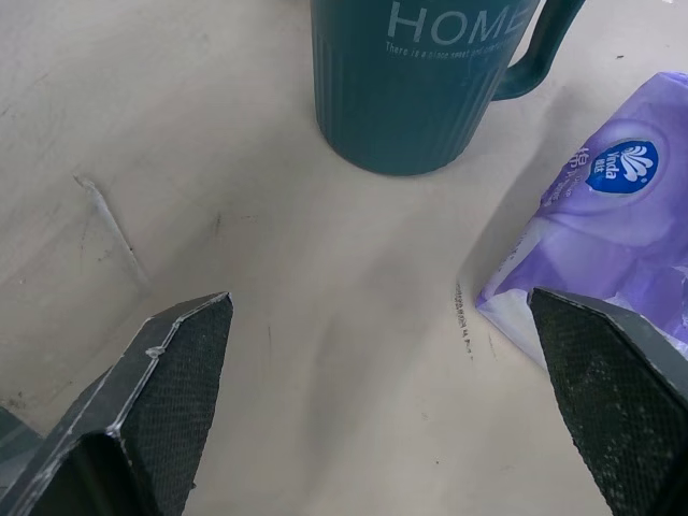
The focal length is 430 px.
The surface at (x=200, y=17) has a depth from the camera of 213 millimetres.
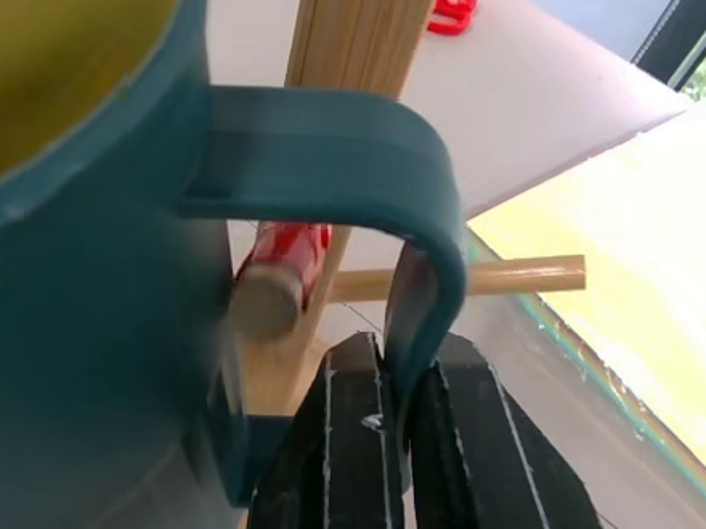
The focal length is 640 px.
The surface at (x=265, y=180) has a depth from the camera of 64 millimetres.
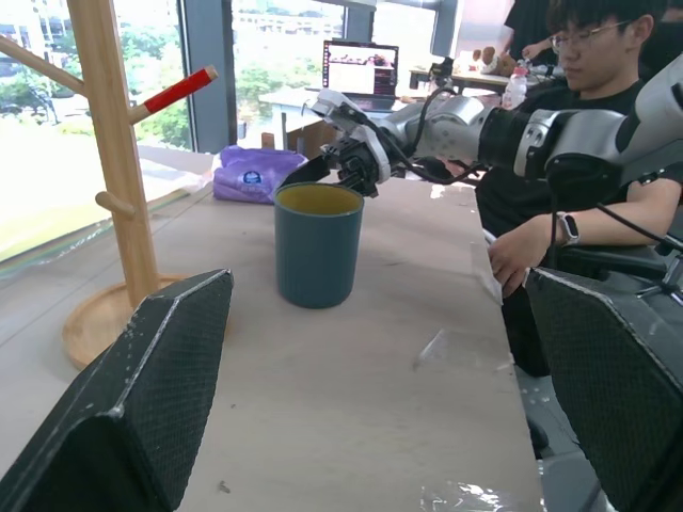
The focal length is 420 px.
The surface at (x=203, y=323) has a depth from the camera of 82 millimetres.
